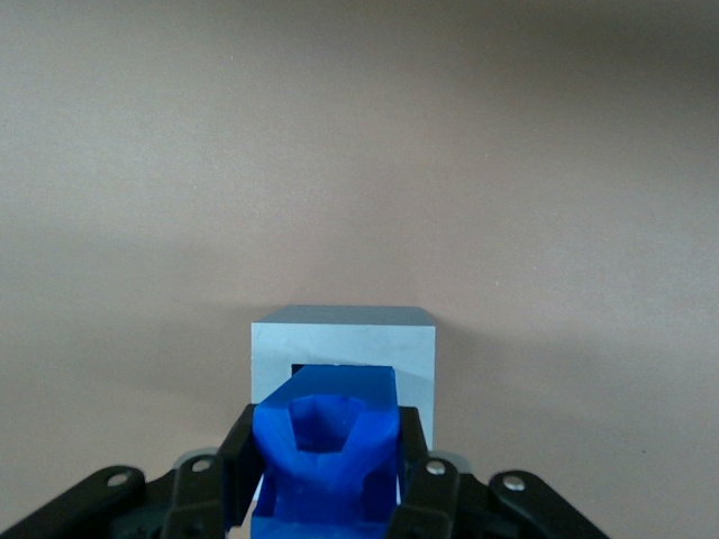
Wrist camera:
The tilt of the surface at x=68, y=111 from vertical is 90°.
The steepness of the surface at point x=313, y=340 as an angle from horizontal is 3°.
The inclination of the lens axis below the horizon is 87°.
